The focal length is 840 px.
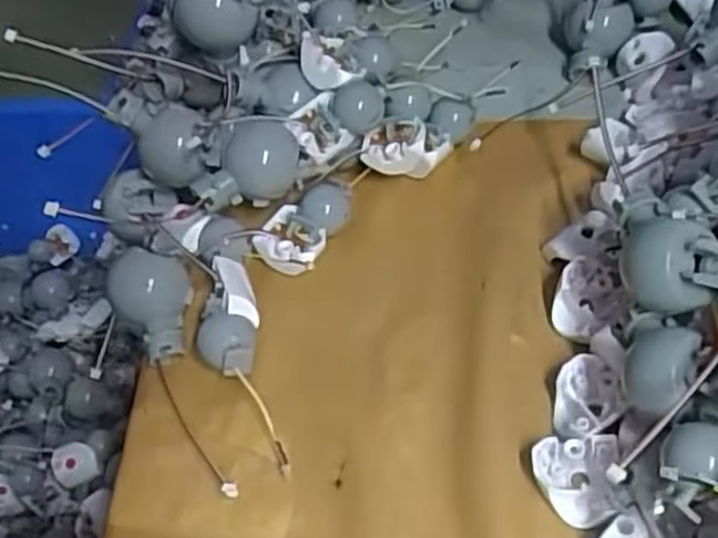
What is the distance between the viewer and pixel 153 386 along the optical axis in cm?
36.5

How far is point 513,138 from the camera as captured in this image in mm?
455

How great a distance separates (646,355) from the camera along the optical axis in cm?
30.8

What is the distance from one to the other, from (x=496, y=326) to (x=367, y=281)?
6.6 cm

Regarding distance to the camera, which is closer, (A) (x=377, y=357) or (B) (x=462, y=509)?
(B) (x=462, y=509)

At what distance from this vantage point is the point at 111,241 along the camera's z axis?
2.780 feet

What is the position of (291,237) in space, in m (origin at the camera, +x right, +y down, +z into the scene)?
(-0.031, -0.015, 0.396)

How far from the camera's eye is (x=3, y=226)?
2.826ft

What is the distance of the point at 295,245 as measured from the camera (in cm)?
39.6

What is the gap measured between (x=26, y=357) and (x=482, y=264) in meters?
0.490

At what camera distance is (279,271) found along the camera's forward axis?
0.402 m

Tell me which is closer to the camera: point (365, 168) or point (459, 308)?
point (459, 308)

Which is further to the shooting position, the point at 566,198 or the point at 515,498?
the point at 566,198

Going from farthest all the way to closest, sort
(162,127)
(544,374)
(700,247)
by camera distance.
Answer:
(162,127)
(544,374)
(700,247)

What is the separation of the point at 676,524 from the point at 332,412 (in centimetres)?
13.9

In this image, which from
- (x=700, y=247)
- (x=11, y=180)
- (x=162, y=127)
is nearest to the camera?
(x=700, y=247)

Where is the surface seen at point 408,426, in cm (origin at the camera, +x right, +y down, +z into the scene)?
(2.0, 6.4, 34.2)

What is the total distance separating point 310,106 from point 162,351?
0.140 metres

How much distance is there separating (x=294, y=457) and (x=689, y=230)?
17.7 cm

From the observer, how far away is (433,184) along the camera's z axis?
0.434 m

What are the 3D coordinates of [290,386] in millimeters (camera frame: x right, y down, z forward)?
(-29, 50, 360)

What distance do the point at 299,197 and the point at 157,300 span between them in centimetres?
8.6

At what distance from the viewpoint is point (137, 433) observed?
0.355 meters
